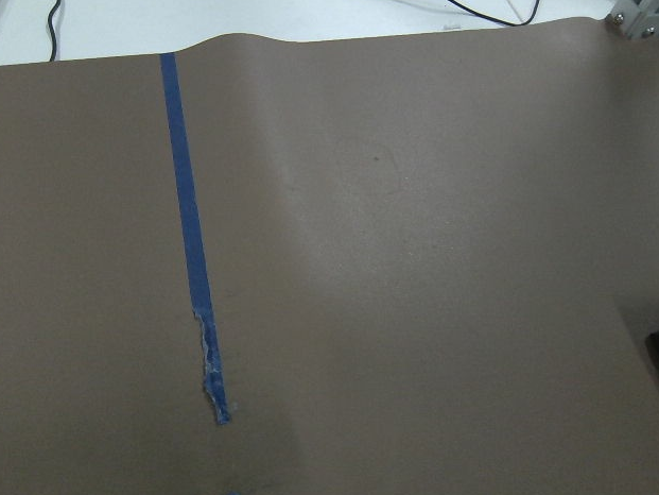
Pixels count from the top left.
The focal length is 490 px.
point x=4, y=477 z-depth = 8.3 inches.
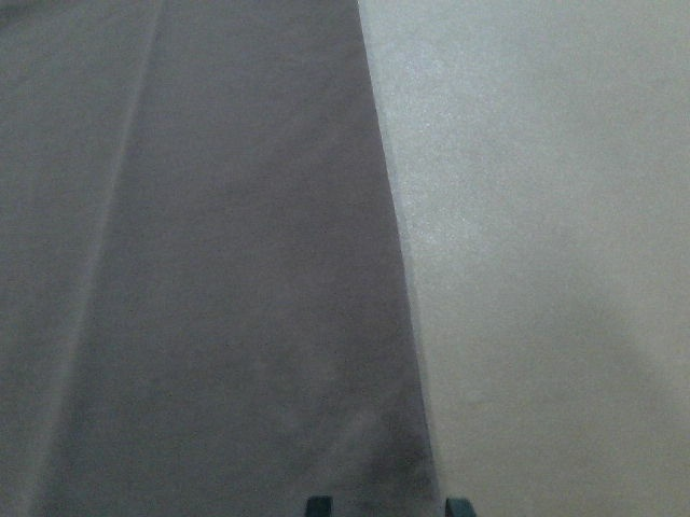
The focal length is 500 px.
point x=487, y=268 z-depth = 7.7 inches.
